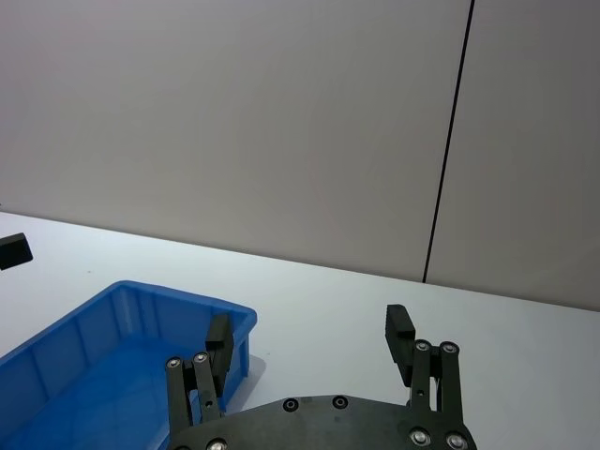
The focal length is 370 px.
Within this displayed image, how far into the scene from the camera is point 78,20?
581 millimetres

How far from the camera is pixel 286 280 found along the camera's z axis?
0.561 meters

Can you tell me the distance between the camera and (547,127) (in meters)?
0.441

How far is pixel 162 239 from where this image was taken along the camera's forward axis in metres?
0.687

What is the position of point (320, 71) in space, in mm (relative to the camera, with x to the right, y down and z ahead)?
(30, -211, 505)

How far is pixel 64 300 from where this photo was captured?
50.7cm

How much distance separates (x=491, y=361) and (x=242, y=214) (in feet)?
1.357

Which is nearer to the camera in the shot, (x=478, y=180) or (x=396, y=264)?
(x=478, y=180)

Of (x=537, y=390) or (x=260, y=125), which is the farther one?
(x=260, y=125)

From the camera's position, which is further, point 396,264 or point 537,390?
point 396,264

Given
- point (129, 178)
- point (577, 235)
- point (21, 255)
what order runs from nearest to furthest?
1. point (21, 255)
2. point (577, 235)
3. point (129, 178)

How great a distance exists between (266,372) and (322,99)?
1.191ft

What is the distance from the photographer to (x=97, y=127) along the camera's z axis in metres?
0.640

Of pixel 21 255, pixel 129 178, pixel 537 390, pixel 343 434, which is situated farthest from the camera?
pixel 129 178

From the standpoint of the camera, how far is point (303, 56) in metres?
0.505

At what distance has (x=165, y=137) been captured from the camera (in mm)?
609

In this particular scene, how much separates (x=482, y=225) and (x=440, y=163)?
0.105 metres

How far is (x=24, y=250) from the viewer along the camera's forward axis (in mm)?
229

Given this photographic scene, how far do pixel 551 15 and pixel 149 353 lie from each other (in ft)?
1.908

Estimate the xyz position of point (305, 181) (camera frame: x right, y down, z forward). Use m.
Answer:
(0.011, -0.068, 0.569)

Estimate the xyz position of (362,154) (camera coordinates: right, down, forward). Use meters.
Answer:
(0.092, -0.102, 0.527)

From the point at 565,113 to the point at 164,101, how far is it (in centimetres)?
55.6

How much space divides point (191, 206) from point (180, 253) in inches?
3.29
